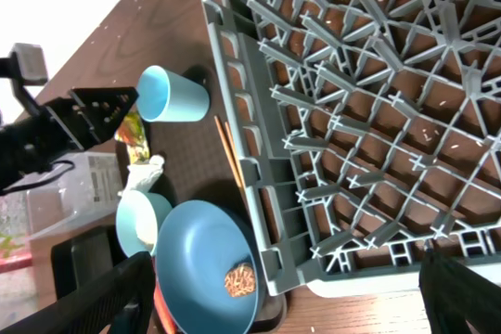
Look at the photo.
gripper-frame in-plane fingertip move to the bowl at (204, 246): 13.5 cm to the left, 24.0 cm down
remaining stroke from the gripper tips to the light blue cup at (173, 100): 32.7 cm
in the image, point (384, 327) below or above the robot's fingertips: below
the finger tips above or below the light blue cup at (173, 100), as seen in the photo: below
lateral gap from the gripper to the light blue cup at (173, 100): 15.6 cm to the left
